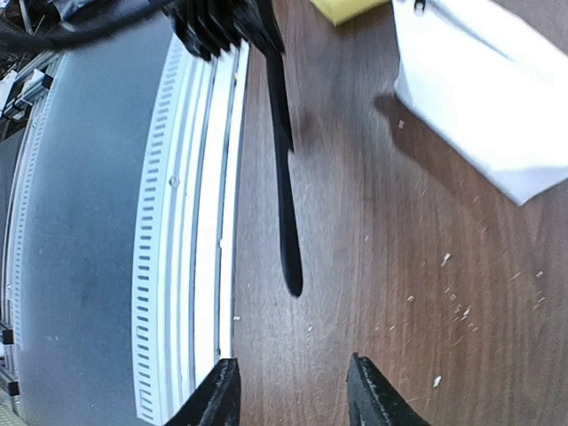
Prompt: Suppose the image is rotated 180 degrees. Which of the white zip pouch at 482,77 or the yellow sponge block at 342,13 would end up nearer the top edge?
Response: The white zip pouch.

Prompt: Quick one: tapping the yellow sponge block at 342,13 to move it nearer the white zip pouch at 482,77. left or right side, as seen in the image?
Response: Left.

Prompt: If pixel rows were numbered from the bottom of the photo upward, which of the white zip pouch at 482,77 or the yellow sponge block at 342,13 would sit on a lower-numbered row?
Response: The white zip pouch.

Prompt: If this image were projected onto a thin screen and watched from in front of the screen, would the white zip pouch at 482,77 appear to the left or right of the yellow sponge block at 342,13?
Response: Right.

